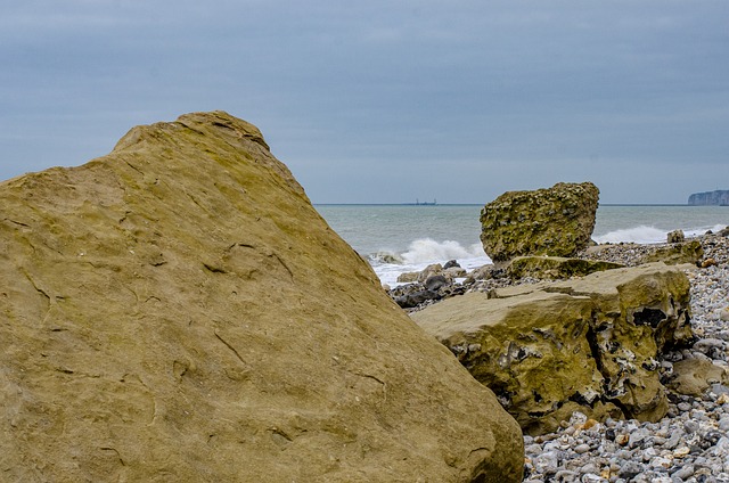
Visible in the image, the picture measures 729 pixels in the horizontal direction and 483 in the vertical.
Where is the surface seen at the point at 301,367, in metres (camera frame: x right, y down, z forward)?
(-0.36, 0.71, 4.07)

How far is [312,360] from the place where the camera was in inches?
163

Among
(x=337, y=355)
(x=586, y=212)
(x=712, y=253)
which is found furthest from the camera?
(x=586, y=212)

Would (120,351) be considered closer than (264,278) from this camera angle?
Yes

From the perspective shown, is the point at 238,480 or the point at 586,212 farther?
the point at 586,212

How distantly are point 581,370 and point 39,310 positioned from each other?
4488mm

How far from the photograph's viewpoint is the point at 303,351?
164 inches

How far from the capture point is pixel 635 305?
6.83 meters

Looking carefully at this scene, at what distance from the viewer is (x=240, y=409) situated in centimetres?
372

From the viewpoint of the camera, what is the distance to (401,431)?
4070mm

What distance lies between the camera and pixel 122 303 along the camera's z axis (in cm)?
385

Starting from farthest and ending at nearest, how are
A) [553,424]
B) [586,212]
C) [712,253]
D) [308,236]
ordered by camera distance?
[586,212] > [712,253] > [553,424] > [308,236]

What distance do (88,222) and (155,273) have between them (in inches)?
19.6

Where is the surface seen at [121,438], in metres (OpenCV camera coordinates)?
(-1.12, 0.90, 3.33)

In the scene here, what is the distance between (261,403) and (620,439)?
3.21 m

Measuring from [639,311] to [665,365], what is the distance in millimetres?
687

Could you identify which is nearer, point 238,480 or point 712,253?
point 238,480

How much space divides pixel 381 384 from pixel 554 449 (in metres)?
2.08

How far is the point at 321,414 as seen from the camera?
12.7ft

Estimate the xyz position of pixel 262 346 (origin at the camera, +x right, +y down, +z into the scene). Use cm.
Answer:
(-57, 59, 407)

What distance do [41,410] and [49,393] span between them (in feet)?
0.31

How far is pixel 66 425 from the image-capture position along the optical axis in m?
3.27

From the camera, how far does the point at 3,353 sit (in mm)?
3389
